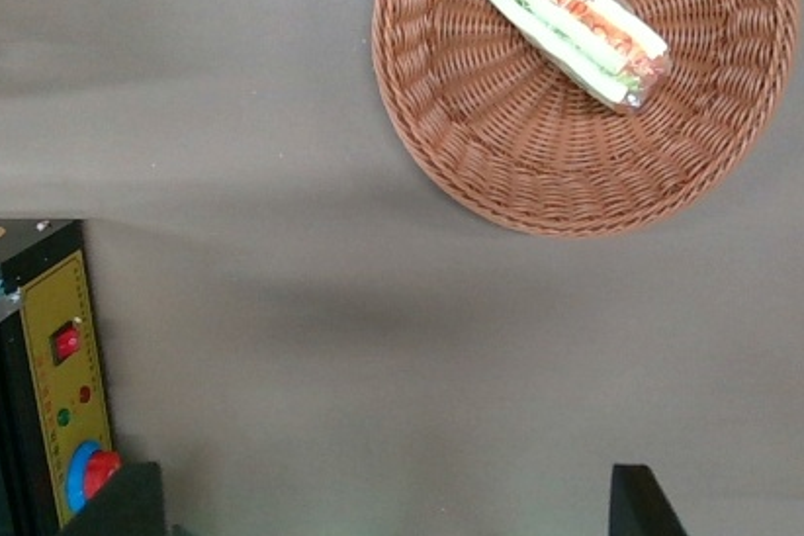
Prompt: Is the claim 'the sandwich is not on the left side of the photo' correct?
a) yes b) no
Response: a)

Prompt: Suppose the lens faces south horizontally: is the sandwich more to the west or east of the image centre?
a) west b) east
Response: a)

